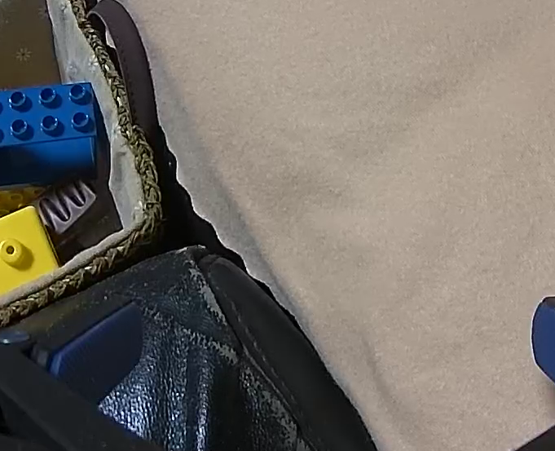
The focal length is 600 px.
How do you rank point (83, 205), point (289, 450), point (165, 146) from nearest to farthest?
point (289, 450)
point (165, 146)
point (83, 205)

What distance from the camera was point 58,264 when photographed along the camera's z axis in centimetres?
26.7

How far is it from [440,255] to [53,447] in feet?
0.50

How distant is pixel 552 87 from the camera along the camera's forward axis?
7.99 inches

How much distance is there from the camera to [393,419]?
7.60 inches

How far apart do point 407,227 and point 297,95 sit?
2.55 inches

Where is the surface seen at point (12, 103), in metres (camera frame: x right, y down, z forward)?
(-0.130, -0.056, 0.274)

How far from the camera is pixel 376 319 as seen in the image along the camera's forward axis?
20.1 centimetres

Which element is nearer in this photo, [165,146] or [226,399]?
[226,399]

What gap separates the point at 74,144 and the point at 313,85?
5.18 inches

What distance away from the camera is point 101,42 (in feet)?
0.95

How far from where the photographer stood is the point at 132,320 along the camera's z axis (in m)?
0.12

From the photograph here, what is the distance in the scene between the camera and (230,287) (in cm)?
22.4

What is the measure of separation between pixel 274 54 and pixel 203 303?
0.324 feet

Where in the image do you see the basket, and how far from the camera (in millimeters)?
(131, 137), 271 millimeters

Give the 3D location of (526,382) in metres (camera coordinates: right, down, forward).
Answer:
(0.077, 0.051, 0.177)

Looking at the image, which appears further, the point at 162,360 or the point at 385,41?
the point at 385,41

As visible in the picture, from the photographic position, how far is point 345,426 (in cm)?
19.9
